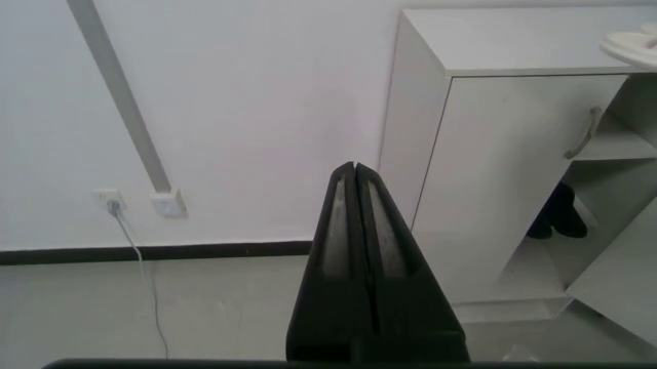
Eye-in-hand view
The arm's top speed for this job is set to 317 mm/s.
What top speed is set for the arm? The arm's top speed is set to 317 mm/s.
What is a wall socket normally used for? It is used to supply electricity to devices that are plugged into it.
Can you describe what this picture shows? A black gripper points toward a white wall with electrical outlets, beside a white cabinet with dark items on a lower shelf.
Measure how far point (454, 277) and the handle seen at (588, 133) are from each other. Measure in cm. 45.9
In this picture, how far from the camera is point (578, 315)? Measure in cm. 112.1
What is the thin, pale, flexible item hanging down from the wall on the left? A power cord
